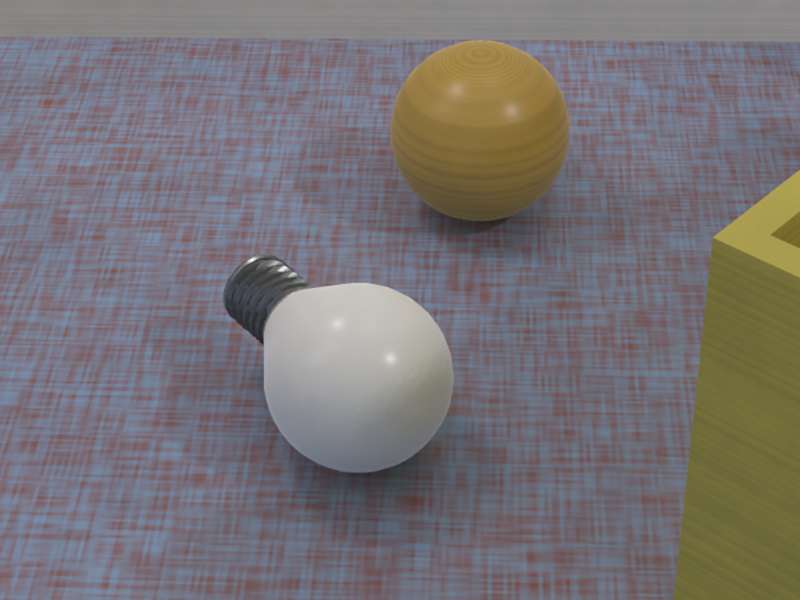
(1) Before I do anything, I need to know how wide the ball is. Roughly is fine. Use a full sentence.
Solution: Side to side, the width of the ball is about 7 cm.
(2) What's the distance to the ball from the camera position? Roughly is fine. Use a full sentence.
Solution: The distance from the camera to the ball is 65 cm.
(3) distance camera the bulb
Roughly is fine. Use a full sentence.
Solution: Seen from the camera, the bulb lies at a depth of 55 cm.
